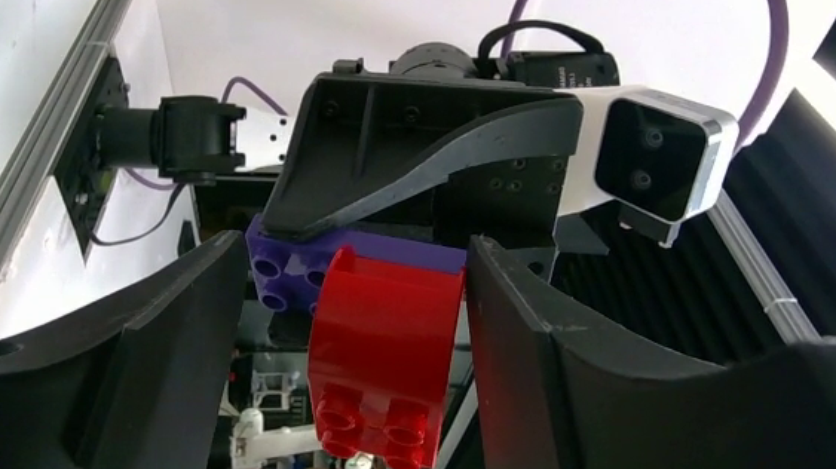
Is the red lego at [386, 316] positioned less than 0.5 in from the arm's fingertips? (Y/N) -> N
